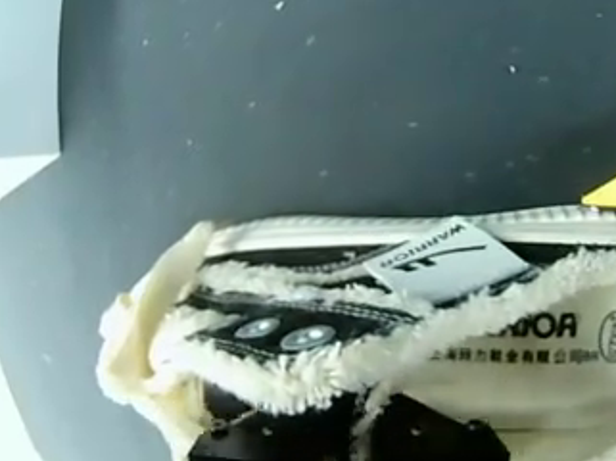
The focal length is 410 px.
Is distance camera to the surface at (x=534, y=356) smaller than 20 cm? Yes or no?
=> Yes.
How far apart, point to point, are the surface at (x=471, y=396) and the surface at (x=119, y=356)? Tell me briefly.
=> Looks like 12.4 cm.
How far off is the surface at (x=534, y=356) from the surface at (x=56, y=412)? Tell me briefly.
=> Roughly 46.5 cm in a straight line.
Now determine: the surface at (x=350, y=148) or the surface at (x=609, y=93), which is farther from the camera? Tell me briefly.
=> The surface at (x=350, y=148) is further.
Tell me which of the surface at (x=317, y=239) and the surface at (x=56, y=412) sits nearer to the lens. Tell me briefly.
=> Pretty sure it's the surface at (x=317, y=239).
